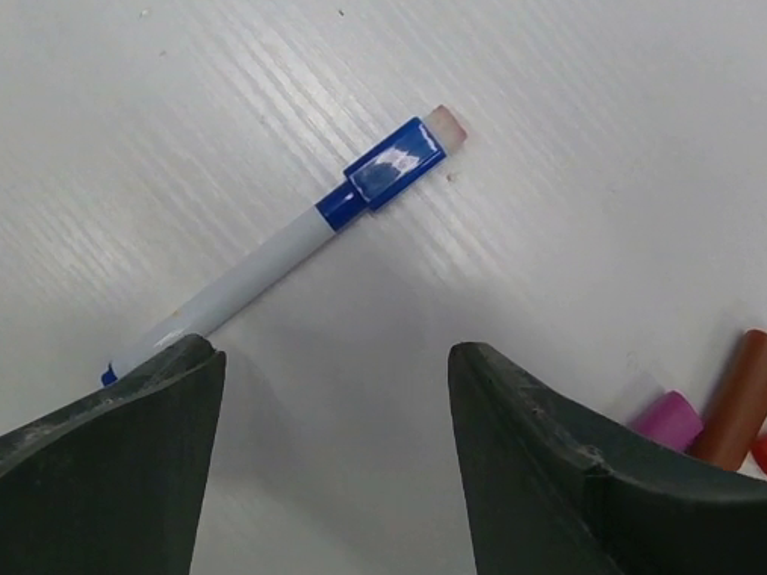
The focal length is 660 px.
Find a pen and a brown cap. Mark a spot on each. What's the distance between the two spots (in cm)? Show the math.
Pen: at (430, 136), depth ≈ 16.1 cm
Brown cap: at (755, 376), depth ≈ 15.7 cm
Gap in the image plane ≈ 9.8 cm
Depth gap = 16.1 - 15.7 = 0.4 cm
Total distance = sqrt(gap in the image plane^2 + depth gap^2) = sqrt(9.8^2 + 0.4^2) = 9.8 cm
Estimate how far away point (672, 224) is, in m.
0.165
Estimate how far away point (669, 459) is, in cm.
8.0
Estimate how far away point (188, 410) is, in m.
0.120
